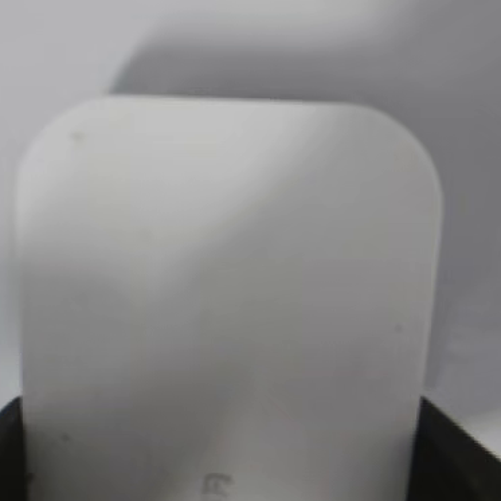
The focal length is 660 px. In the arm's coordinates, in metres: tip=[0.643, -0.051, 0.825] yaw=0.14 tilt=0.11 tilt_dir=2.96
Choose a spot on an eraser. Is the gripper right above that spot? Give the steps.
Eraser: pixel (224, 336)
Going straight down, the gripper lands at: (213, 436)
Gap right in the picture ≈ 0.003 m
Gap up in the picture ≈ 0.027 m
Picture right, in the arm's axes = (cos(yaw), sin(yaw)) = (cos(0.14), sin(0.14)) = (0.990, 0.140)
Picture up, in the arm's axes = (-sin(yaw), cos(yaw)) = (-0.140, 0.990)
Move = gap right × picture right + gap up × picture up = 0.003 × (0.990, 0.140) + 0.027 × (-0.140, 0.990) = (-0.001, 0.027) m
Target = tip + move = (0.643, -0.051) + (-0.001, 0.027) = (0.642, -0.024) m
Distance to move = √((-0.001)² + 0.027²) = 0.027 m
Lined up (within 0.02 m)? 0.027 ≥ 0.02, so no
